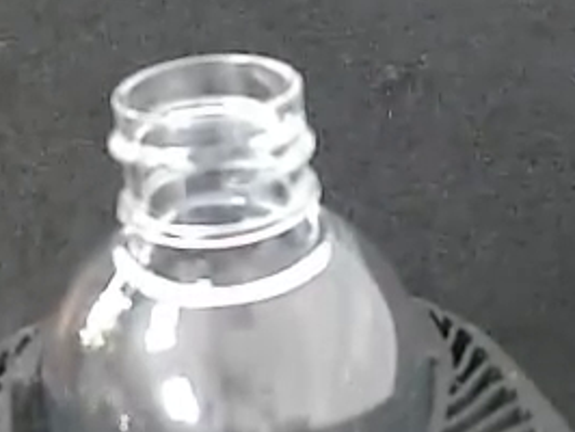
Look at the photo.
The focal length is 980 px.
What is the depth value of pixel (439, 232), in mm? approx. 226 millimetres
Pixel (535, 76) is how far from pixel (552, 178), in mm? approx. 29 millimetres
How far off is pixel (61, 210) from whoever took this picture, in mm? approx. 229 millimetres
Compute the norm of the vector from pixel (422, 132) to pixel (7, 217). Give it in mm. approx. 101 millimetres
